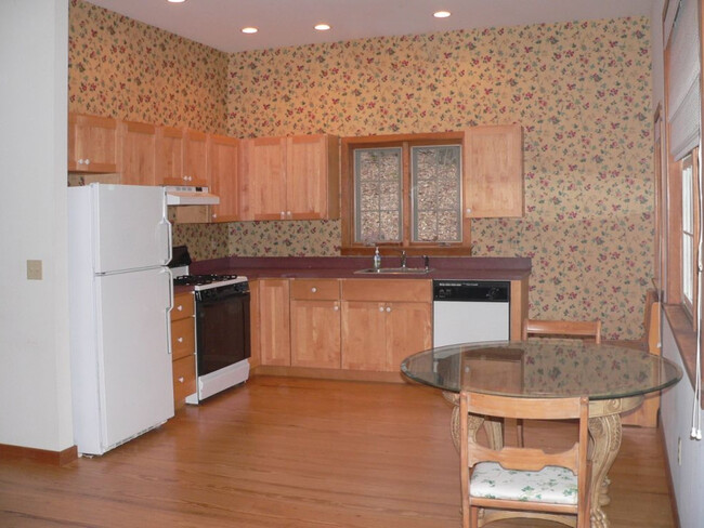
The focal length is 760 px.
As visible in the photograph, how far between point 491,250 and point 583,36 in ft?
6.18

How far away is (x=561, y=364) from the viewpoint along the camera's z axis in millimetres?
3324

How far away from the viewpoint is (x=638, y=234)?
6.11 meters

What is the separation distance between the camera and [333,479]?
12.9ft

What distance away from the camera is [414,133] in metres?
6.55

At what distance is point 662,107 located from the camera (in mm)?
4648

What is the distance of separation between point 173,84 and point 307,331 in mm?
2339

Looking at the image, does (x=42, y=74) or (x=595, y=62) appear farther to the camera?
(x=595, y=62)

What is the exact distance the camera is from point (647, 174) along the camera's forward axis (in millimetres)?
6047

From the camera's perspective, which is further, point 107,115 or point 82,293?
point 107,115

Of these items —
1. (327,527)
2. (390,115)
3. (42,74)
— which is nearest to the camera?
(327,527)

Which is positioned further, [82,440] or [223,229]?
[223,229]

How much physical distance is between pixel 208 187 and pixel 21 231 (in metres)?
2.06

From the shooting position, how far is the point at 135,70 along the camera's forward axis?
586cm

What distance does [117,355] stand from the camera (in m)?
4.45

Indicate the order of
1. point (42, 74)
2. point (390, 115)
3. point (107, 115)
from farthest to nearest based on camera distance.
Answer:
1. point (390, 115)
2. point (107, 115)
3. point (42, 74)

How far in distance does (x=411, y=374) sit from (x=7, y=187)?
2.65 m

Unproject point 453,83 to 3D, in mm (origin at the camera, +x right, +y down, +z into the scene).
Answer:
(860, -1531, 6414)

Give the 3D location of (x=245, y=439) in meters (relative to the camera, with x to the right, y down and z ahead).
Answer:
(-0.65, 1.08, 4.62)

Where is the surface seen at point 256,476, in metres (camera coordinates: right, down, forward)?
(-0.51, 1.12, 3.99)

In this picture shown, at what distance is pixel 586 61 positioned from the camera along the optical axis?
6.11 m

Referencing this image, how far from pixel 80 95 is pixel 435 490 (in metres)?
3.63

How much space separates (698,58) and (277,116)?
4956mm
